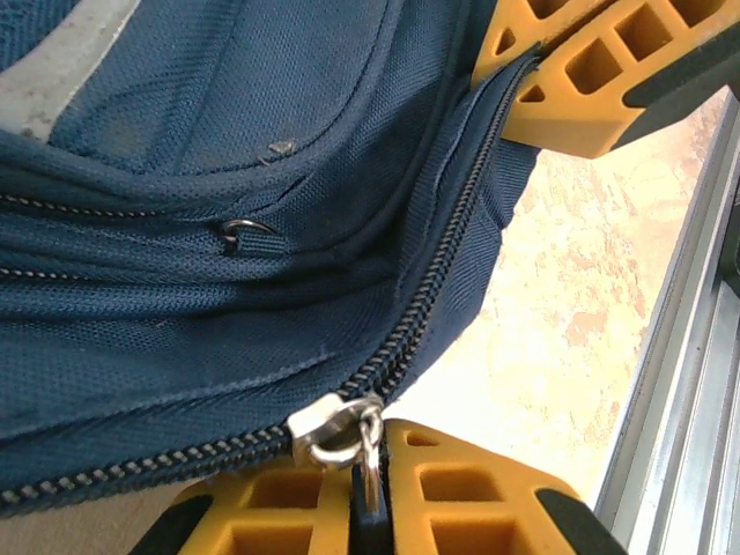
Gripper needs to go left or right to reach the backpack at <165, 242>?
Left, judging by the image.

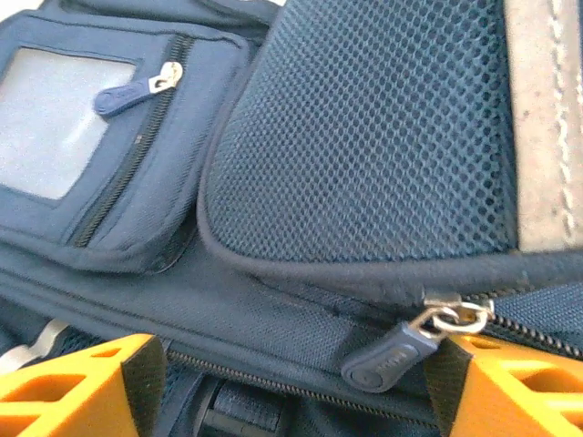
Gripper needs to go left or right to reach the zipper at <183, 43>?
Left, judging by the image.

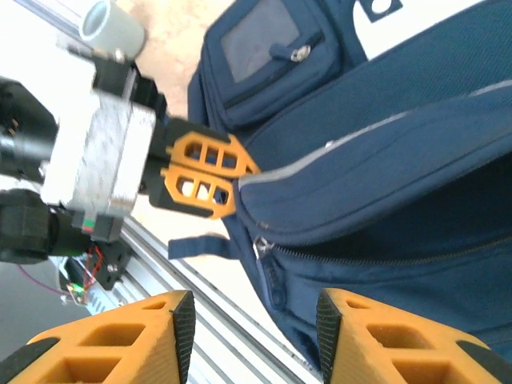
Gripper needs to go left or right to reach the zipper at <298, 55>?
Right, judging by the image.

